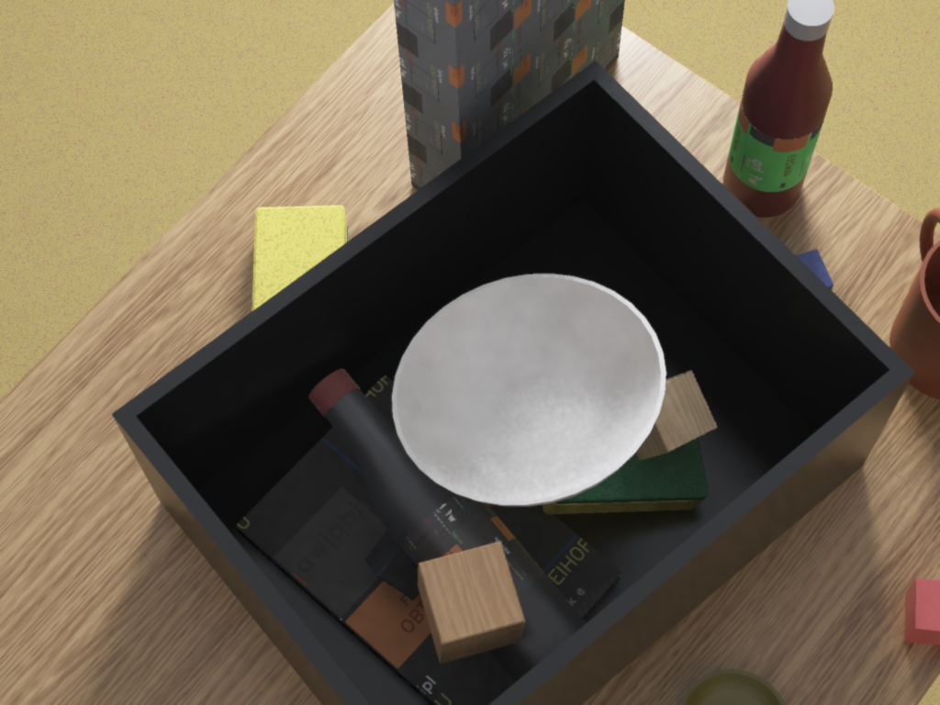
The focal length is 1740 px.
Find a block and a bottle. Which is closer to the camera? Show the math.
Block: pixel (470, 602), depth ≈ 103.0 cm
Bottle: pixel (781, 113), depth ≈ 118.9 cm
Comparison: 103.0 < 118.9
Answer: block
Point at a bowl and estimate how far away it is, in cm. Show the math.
Pixel: (529, 389)
Edge pixels: (393, 413), (665, 367)
Size in pixels = √((665 − 393)² + (413 − 367)²) = 276 px
Physical size ≈ 17.6 cm
Depth = focal length × physical size ÷ size in pixels = 1740 × 17.6 ÷ 276 = 111.0 cm
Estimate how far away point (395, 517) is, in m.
1.111
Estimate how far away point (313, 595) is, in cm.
118.7
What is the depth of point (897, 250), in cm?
130.7
